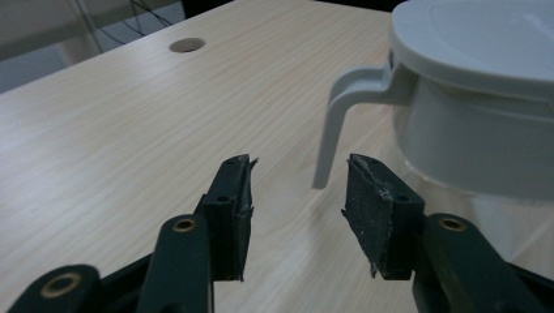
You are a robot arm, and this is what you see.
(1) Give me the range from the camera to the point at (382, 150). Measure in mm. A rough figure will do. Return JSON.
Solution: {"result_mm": 228}
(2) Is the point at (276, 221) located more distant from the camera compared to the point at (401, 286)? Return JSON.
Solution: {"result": true}
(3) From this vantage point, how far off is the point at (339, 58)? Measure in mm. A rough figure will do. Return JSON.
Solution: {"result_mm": 348}
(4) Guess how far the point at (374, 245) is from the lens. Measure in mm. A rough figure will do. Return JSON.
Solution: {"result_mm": 82}
